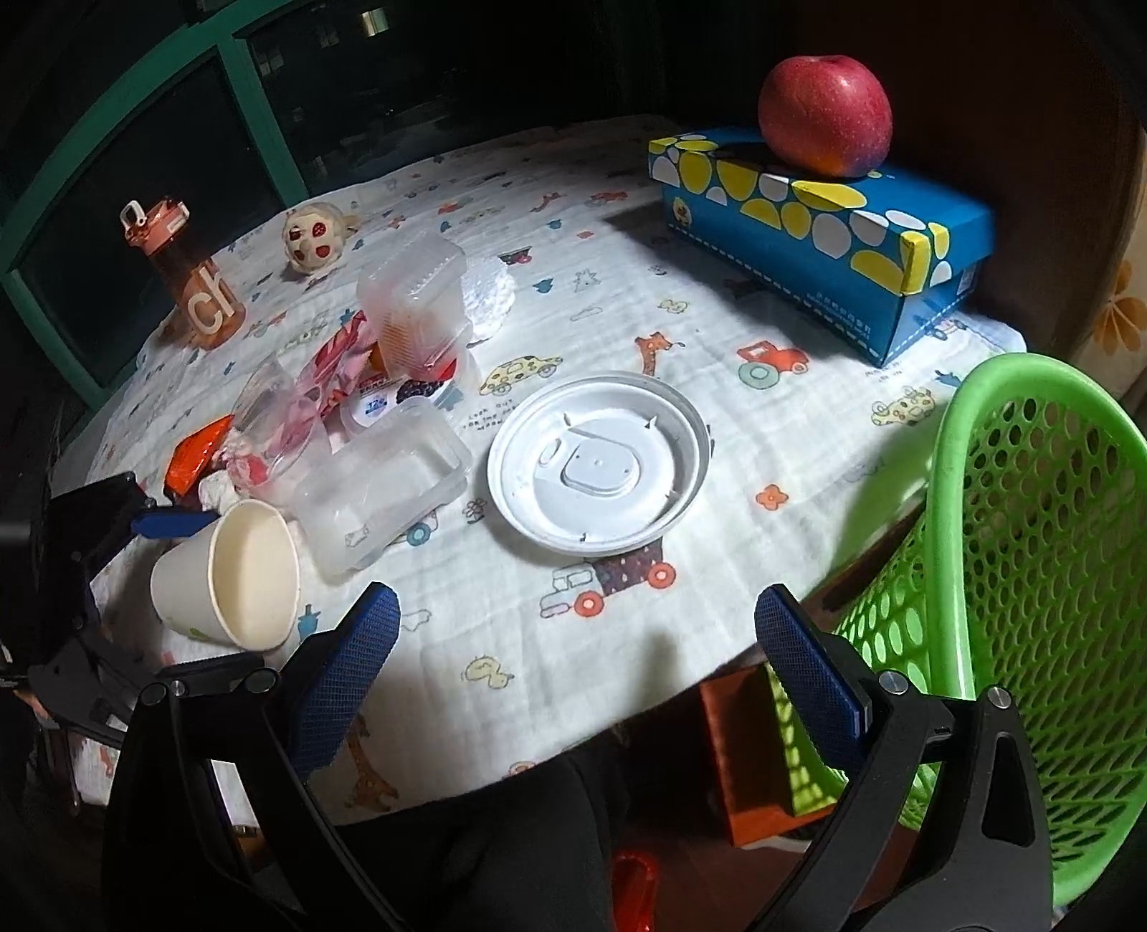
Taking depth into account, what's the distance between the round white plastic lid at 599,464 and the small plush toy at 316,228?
About 46.2 cm.
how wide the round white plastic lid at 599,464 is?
About 10.0 cm.
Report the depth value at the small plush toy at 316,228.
About 39.9 cm.
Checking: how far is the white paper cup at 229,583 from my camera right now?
About 16.2 cm.
